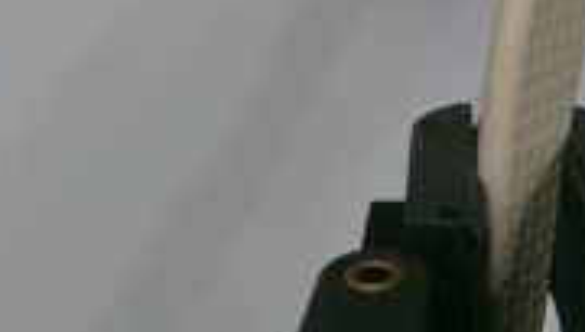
Q1. What's the camera depth reading for the spot at (206, 219), in m? Just the number.
A1. 0.229

Q2. In terms of distance from the camera, by what margin does the spot at (264, 53) exceed the spot at (300, 281), in m? Just the number.
A2. 0.043

Q3. Is the spot at (141, 24) further away from the camera than the spot at (498, 203)?
A3. Yes

Q4. What is the distance between the camera and the spot at (518, 216), in m? Just the number.
A4. 0.085

Q5. How far is the spot at (105, 11) from where the picture was taken, in m? Just the number.
A5. 0.278

